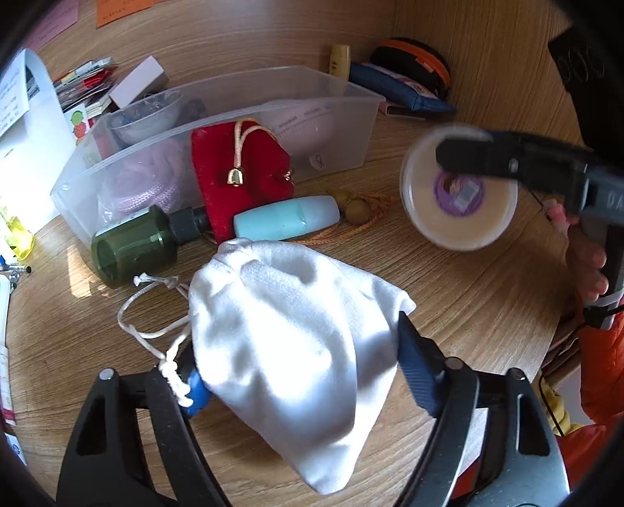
**Is it the case that the pale blue tube located at (287, 218) is closer to the camera than the red velvet pouch located at (238, 176)?
A. No
B. Yes**
A.

**ok so the cluttered wooden bench located at (468, 296) and the dark green bottle located at (133, 244), which one is further away from the camera in this shot
A. the dark green bottle
B. the cluttered wooden bench**
B.

**How far is it from the cluttered wooden bench located at (468, 296) over to the red velvet pouch located at (238, 176)?
A. 16.7 cm
B. 9.9 cm**
A.

**I want to know how far the white drawstring pouch located at (289, 335) is from the camera.
A. 4.4 cm
B. 8.4 cm**
B.

**Would the spot at (202, 316) be more than 16 cm from the camera in this shot?
A. No
B. Yes**
A.

**Which of the spot at (359, 277) or the spot at (304, 110) is the shorter distance from the camera?
A. the spot at (359, 277)
B. the spot at (304, 110)**
A.

**Determine the distance from the pale blue tube located at (287, 218) to the dark green bottle located at (133, 244).
A. 20.2 cm
B. 14.1 cm
C. 6.8 cm
D. 9.8 cm**
D.

